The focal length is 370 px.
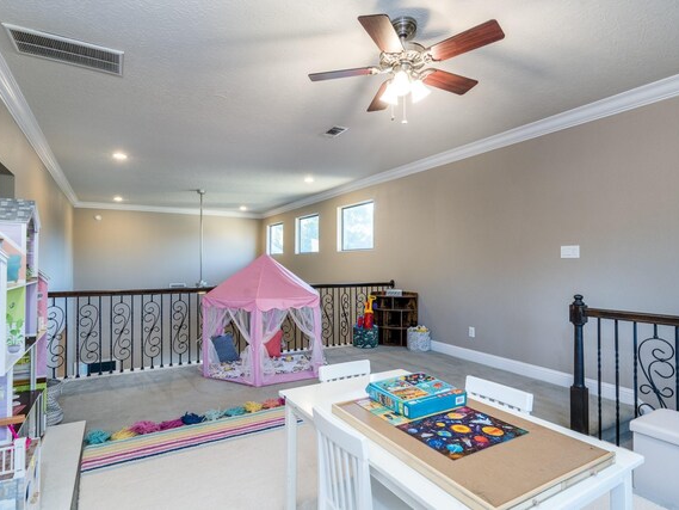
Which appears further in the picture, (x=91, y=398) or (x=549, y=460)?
(x=91, y=398)

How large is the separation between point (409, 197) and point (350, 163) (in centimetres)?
105

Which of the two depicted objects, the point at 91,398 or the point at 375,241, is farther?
the point at 375,241

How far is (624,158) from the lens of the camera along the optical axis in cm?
340

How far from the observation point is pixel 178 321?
8.91 meters

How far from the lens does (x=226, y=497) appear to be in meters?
2.08

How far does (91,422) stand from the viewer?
293 centimetres

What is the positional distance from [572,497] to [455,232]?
13.8 feet

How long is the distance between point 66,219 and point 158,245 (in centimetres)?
229

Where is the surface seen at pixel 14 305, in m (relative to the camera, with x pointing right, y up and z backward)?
(-1.54, -0.24, -1.74)

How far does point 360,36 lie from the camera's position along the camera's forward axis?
239cm

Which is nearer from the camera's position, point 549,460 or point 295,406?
point 549,460

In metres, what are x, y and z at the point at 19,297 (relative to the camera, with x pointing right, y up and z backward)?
(-1.55, -0.21, -1.77)

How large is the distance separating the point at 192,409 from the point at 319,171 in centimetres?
387

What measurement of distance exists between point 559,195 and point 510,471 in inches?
139

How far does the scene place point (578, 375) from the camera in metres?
2.68

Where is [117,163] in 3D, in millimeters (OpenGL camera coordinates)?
(-3162, 1308, -5234)

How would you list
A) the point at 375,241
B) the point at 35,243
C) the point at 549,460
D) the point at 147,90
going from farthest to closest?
the point at 375,241 → the point at 147,90 → the point at 35,243 → the point at 549,460

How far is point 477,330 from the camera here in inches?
184

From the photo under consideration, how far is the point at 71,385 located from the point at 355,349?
3445 millimetres

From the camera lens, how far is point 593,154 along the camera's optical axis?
3.60 m

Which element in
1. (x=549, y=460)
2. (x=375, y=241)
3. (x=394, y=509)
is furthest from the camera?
(x=375, y=241)

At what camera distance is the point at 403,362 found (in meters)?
4.69
